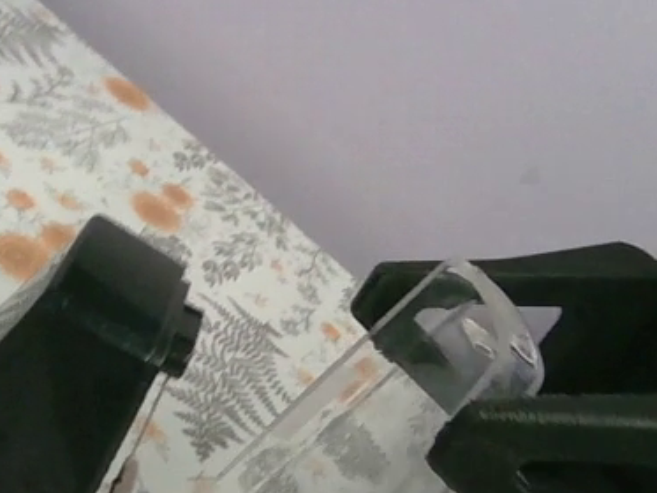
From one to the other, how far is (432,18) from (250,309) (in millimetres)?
302

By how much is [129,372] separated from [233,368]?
345 mm

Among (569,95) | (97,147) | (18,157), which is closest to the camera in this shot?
(18,157)

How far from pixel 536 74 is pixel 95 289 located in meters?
0.578

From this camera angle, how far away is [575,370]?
20.4cm

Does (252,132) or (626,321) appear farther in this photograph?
(252,132)

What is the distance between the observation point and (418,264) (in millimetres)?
182

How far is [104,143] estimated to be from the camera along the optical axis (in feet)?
1.967

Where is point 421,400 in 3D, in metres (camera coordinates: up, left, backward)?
(-0.032, -0.019, -0.163)

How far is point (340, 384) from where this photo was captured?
17.5cm

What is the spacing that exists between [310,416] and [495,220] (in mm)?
551

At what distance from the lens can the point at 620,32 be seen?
0.640 m

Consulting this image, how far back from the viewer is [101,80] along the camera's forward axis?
676mm

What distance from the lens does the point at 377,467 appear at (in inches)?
6.39

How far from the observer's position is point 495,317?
0.162 m

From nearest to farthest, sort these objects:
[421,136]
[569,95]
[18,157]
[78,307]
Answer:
[78,307] → [18,157] → [569,95] → [421,136]

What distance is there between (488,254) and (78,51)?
0.418 meters

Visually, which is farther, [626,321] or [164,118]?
[164,118]

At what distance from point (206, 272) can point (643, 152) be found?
0.362 m

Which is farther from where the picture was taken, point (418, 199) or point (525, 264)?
point (418, 199)

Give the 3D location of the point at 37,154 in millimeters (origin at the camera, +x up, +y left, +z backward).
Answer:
(67, 210, -529)

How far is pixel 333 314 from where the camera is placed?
2.046 ft

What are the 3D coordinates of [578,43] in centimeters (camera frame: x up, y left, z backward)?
(15.9, -19.2, -65.0)
